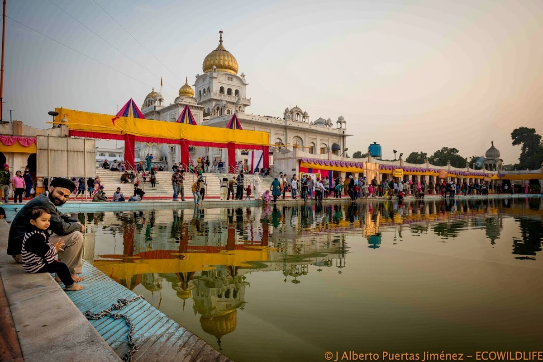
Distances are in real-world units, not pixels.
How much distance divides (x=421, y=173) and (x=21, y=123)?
34755 millimetres

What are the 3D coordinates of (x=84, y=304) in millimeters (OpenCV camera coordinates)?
(-1507, 999, 2939)

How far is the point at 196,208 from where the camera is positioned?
14648mm

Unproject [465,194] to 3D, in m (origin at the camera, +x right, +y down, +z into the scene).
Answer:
(19.51, 1.32, 36.62)

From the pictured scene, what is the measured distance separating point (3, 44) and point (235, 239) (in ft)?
74.0

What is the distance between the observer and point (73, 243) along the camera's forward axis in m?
3.73

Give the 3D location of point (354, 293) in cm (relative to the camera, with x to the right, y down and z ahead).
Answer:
(75, 103, 332)

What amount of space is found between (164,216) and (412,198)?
21.5 meters

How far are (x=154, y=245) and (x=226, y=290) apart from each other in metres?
2.76

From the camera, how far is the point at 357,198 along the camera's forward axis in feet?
78.6

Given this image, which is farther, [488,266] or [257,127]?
[257,127]

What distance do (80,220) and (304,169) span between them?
781 inches

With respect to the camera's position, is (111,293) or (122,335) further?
(111,293)

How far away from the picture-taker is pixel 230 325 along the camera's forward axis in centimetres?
267

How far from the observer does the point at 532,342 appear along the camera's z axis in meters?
2.35

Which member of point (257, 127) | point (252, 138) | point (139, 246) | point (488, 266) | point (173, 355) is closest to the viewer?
point (173, 355)

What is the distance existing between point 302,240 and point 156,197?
14353mm

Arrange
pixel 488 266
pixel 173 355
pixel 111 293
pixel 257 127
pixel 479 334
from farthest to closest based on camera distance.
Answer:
pixel 257 127, pixel 488 266, pixel 111 293, pixel 479 334, pixel 173 355

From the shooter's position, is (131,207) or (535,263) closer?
(535,263)

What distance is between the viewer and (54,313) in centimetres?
236

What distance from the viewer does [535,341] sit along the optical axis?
7.75ft

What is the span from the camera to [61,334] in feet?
6.65

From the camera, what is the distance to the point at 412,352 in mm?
2225
